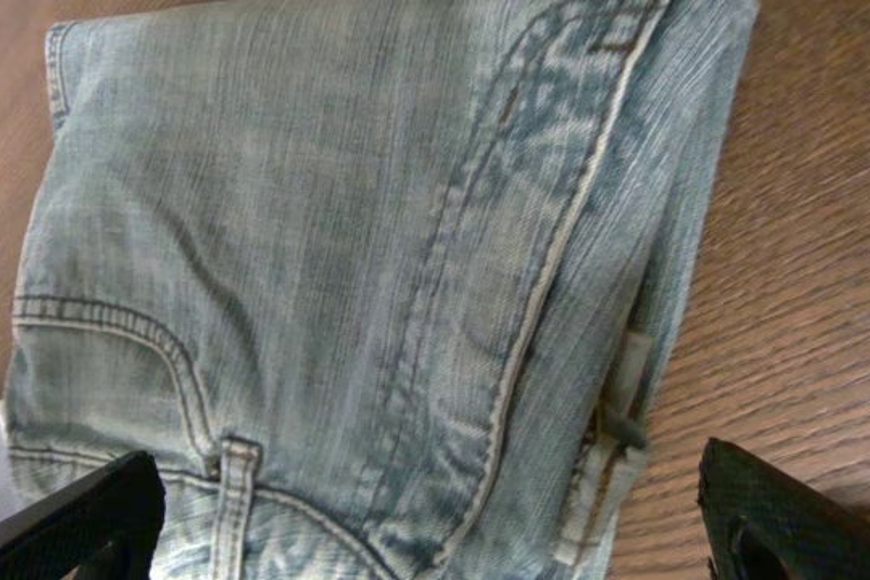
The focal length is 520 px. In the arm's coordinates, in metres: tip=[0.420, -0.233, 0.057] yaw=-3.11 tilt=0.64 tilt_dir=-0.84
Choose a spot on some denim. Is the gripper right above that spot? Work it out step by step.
Denim: pixel (361, 239)
Where the gripper would land: (466, 442)
Offset right in the picture ≈ -0.035 m
Offset up in the picture ≈ 0.051 m
Picture right, in the arm's axes = (cos(yaw), sin(yaw)) = (cos(-3.11), sin(-3.11)) = (-1.000, -0.032)
Picture up, in the arm's axes = (-sin(yaw), cos(yaw)) = (0.032, -1.000)
Move = offset right × picture right + offset up × picture up = -0.035 × (-1.000, -0.032) + 0.051 × (0.032, -1.000) = (0.037, -0.050) m
Target = tip + move = (0.420, -0.233) + (0.037, -0.050) = (0.457, -0.283) m
Distance to move = √(0.037² + (-0.050)²) = 0.062 m
Lined up (within 0.02 m)? 0.062 ≥ 0.02, so no
